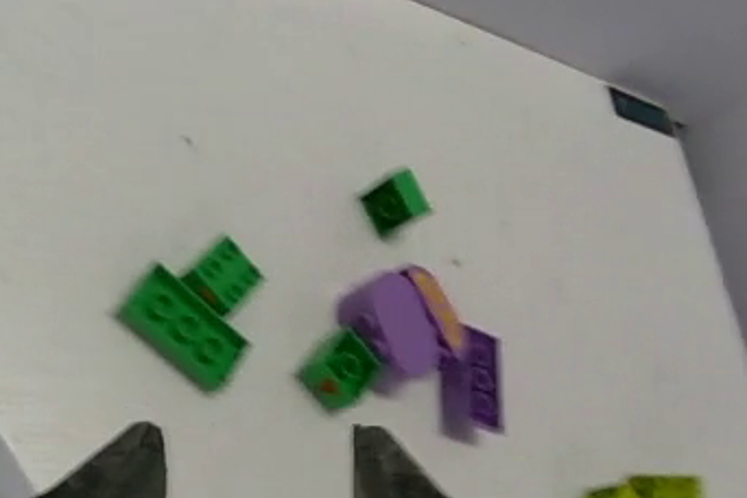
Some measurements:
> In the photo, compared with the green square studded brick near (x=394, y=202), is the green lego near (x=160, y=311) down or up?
down
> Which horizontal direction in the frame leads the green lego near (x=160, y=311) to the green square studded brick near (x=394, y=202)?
right
